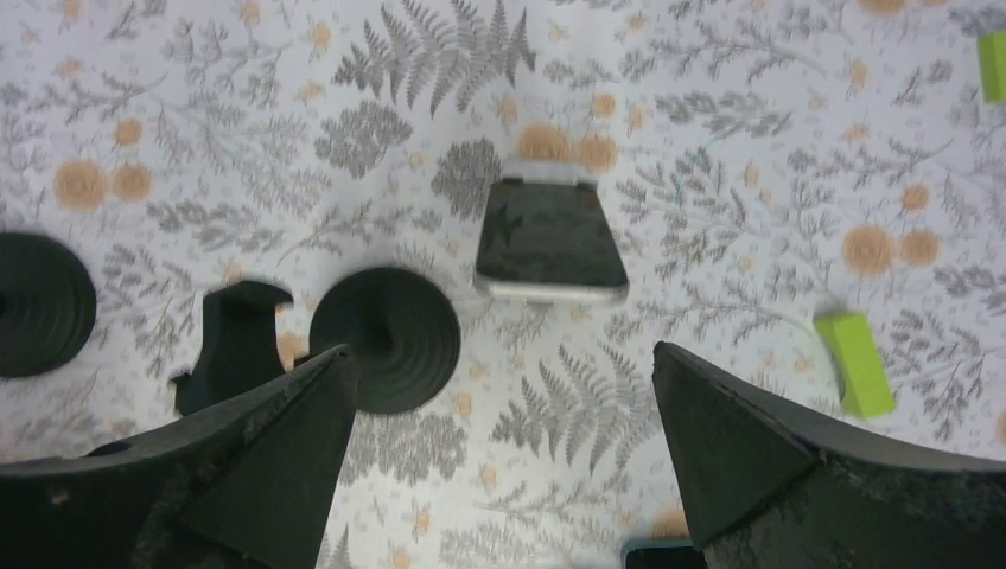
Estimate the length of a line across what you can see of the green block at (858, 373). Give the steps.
Physical span ≈ 7.8 cm
Edges: (838, 314), (873, 416)
Apparent span = √((873 - 838)² + (416 - 314)²) = 108 px
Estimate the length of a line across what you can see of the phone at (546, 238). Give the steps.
Physical span ≈ 6.9 cm
Edges: (482, 234), (615, 243)
Apparent span = √((615 - 482)² + (243 - 234)²) = 133 px
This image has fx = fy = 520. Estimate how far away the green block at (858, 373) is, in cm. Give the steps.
Depth = focal length · physical span / apparent span = 520 · 7.8 / 108 = 37.6 cm
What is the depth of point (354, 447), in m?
0.393
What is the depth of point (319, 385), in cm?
11.7
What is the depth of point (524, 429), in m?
0.393
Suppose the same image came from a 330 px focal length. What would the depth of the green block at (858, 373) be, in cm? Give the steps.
Depth = focal length · physical span / apparent span = 330 · 7.8 / 108 = 23.8 cm
